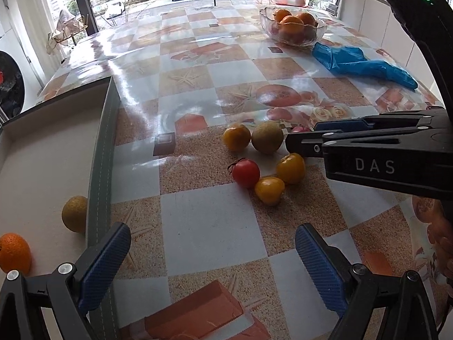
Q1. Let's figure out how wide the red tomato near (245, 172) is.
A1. 0.020 m

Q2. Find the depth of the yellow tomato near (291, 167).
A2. 0.143 m

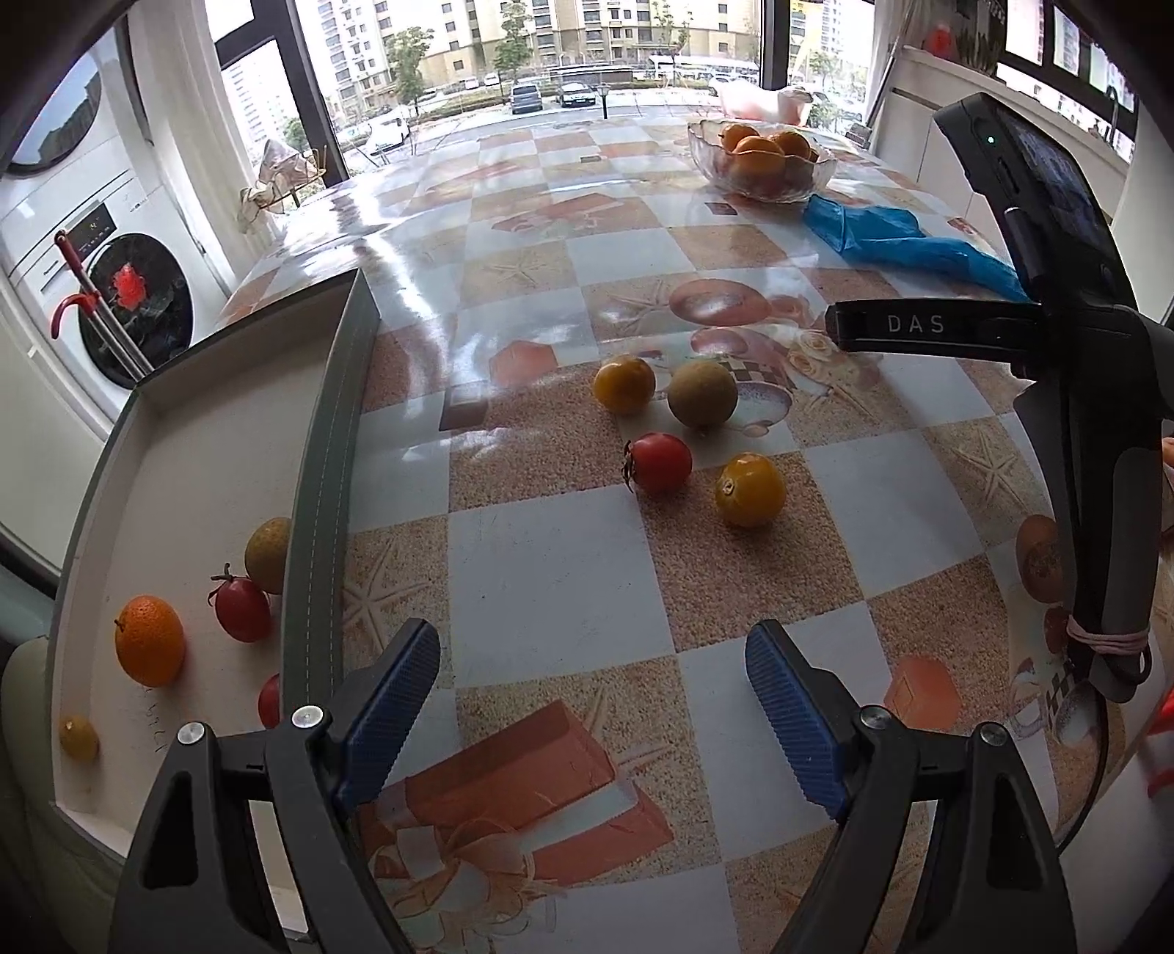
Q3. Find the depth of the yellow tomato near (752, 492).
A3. 0.131 m

